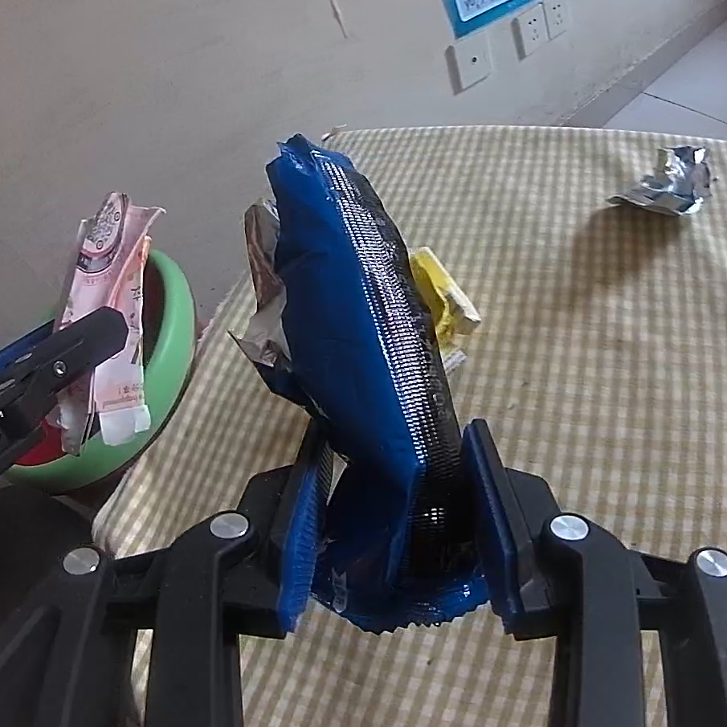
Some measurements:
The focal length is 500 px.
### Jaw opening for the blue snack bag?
3.1 cm

